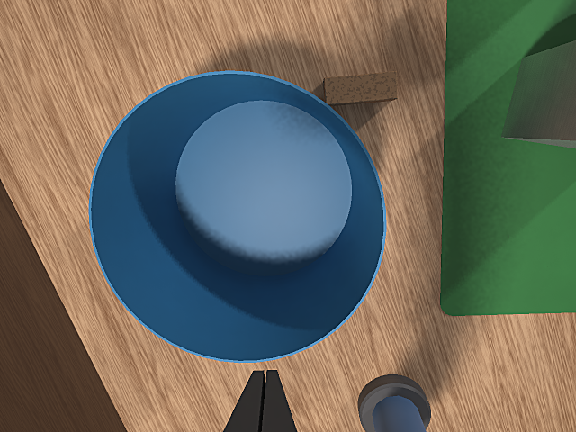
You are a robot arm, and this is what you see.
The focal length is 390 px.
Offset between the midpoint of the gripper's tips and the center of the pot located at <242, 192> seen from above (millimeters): 44
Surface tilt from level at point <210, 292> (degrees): 87
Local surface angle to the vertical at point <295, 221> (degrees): 90
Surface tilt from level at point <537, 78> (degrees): 90
